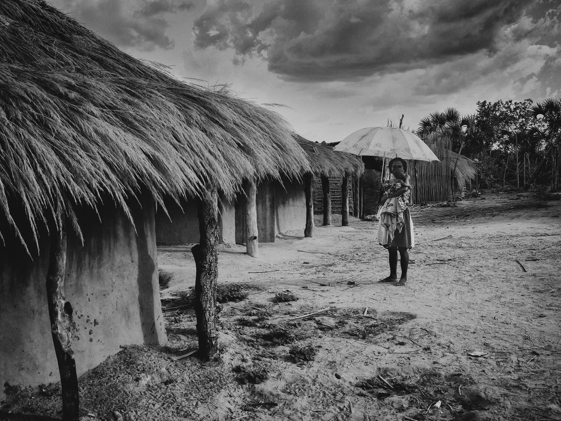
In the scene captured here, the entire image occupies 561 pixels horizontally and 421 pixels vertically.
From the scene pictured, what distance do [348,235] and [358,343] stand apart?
8046mm

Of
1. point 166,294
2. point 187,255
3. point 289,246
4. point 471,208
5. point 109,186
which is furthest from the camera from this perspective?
point 471,208

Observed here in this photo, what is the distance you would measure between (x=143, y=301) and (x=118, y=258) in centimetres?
43

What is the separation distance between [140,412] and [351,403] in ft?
4.58

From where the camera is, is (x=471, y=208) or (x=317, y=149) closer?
(x=317, y=149)

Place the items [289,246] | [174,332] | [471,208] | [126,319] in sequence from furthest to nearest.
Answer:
1. [471,208]
2. [289,246]
3. [174,332]
4. [126,319]

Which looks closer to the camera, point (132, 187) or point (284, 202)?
point (132, 187)

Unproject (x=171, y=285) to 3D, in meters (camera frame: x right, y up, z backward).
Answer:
(-1.57, -1.09, -5.83)

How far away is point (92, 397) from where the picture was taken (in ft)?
8.37

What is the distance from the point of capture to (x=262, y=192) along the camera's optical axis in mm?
9633

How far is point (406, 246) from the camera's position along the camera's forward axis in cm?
506

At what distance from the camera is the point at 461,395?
2.75 metres

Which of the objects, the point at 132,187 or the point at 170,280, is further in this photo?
the point at 170,280

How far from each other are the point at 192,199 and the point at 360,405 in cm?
605

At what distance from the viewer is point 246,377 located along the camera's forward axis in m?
3.03

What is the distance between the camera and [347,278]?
610cm

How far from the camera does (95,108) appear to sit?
7.63ft

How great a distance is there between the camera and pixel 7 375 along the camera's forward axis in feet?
7.63

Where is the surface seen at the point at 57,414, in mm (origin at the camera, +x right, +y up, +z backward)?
(-1306, -1194, -2364)

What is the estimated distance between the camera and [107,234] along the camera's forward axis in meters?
2.86

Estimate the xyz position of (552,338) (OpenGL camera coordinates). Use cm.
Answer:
(238, -112, -347)

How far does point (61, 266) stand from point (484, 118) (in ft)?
89.7

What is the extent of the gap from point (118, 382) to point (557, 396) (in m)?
2.90
